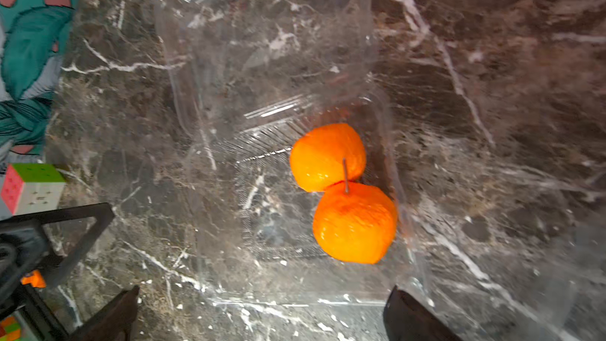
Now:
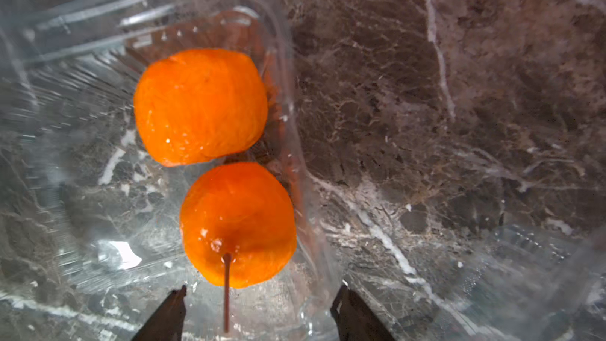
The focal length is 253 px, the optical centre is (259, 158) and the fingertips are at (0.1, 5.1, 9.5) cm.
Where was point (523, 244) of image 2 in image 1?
out of view
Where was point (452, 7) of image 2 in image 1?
[472, 69]
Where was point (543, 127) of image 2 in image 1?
[593, 142]
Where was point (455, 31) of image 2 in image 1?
[478, 84]
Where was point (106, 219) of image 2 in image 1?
[246, 231]
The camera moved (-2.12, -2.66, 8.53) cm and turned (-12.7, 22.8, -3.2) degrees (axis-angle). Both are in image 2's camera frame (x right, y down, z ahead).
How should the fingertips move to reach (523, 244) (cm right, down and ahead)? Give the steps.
In image 1: out of view, so can't triangulate
Depth by eye ~ 14.9 cm
Right of the camera ~ 15.6 cm
Down from the camera ~ 4.7 cm
From the fingertips = (right, down, depth) - fingertips = (15.6, 4.7, 14.9) - (0.1, 5.1, 9.5) = (15.5, -0.4, 5.4) cm
Between the fingers? no
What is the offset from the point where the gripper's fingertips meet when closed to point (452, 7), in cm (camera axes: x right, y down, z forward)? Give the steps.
In image 1: (472, 69)
Lens distortion: small
Corrected for the turn = (472, 69) rotated by (12.7, -22.8, 3.2) degrees = (353, 36)
Shift in x = 353 - 452 = -99 px
Pixels from centre = 353 - 259 = 94 px
Depth = (focal length * move right - pixels from centre * move ahead) / shift = (253 * (-2.12) - 94 * 8.53) / (-99) = (-536.36 - 801.82) / (-99) = -1338.18 / (-99) = 13.5 cm
Right of the camera ~ 10.3 cm
Down from the camera ~ -7.5 cm
From the fingertips = (right, down, depth) - fingertips = (10.3, -7.5, 13.5) - (0.1, 5.1, 9.5) = (10.2, -12.6, 4.0) cm
Between the fingers? no
